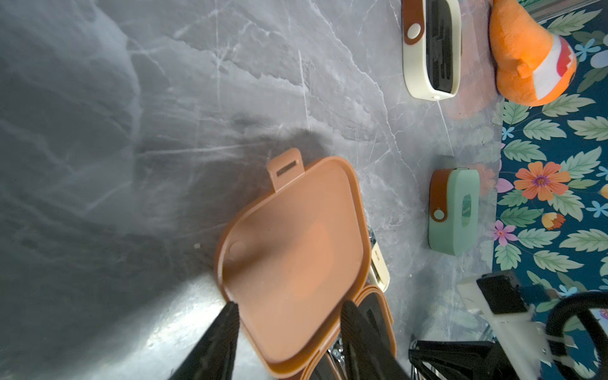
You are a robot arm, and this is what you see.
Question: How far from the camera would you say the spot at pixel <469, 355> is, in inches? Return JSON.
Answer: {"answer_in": 8.3}

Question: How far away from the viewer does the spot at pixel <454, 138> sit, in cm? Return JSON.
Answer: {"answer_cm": 32.5}

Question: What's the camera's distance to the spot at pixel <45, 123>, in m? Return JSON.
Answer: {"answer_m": 0.075}

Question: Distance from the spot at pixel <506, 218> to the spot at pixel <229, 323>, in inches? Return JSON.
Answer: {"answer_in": 30.1}

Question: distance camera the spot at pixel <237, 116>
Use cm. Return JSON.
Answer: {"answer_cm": 11.7}

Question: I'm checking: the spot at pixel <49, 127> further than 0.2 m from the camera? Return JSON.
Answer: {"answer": false}

